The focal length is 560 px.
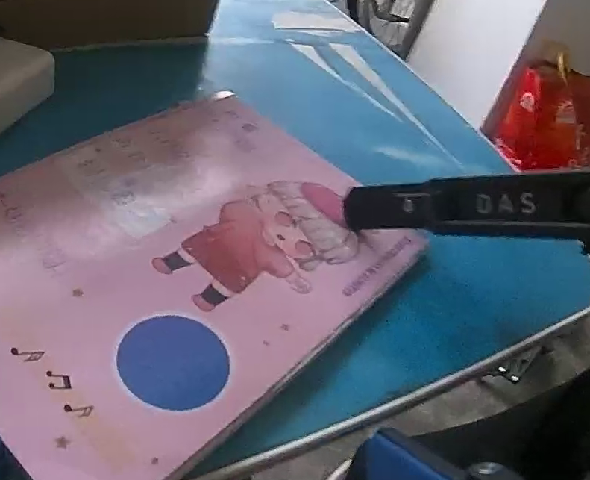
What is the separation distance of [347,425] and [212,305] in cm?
6.4

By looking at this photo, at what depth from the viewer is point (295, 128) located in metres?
0.314

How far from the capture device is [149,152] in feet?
0.814

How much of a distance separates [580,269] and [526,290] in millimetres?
67

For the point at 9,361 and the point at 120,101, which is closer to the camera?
the point at 9,361

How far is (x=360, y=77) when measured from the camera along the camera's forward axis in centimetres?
39.9

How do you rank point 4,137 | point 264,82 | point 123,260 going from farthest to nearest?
1. point 264,82
2. point 4,137
3. point 123,260

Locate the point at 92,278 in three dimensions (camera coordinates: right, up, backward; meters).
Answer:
(-0.071, -0.013, -0.186)

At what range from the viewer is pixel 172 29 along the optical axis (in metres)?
0.347

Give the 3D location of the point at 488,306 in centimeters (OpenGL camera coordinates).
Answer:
(9.6, -3.0, -26.0)

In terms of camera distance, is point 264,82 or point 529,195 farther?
point 264,82

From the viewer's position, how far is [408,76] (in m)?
0.432

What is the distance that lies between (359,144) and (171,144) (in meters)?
0.118

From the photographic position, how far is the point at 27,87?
238 millimetres

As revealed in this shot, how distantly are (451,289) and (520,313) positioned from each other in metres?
0.042

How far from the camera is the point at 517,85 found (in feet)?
3.895

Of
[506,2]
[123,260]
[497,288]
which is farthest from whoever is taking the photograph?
[506,2]

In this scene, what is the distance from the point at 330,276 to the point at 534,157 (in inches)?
43.70

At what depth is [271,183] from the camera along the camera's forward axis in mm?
255

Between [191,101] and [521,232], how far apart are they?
0.197m

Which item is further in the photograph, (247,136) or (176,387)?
(247,136)

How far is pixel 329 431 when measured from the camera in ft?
0.605

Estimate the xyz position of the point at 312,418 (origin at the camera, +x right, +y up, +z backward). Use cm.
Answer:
(0.7, -6.1, -18.4)
